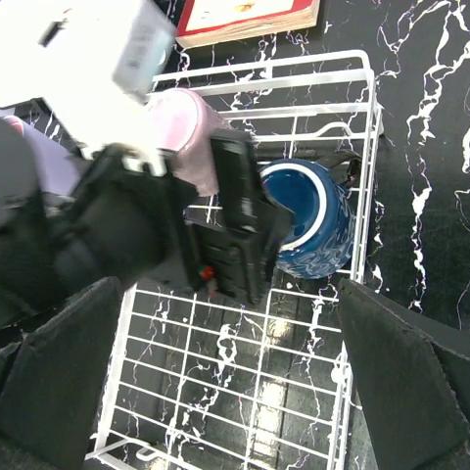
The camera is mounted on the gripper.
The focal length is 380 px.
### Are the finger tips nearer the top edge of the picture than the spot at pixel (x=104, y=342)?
yes

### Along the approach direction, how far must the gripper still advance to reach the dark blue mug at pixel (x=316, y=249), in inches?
3.7

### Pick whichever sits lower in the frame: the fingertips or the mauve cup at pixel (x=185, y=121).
the fingertips

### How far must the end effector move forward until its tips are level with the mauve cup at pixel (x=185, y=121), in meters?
0.229

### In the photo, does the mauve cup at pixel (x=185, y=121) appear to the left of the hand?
yes

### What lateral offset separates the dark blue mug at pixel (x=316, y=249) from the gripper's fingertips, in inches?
right 2.6

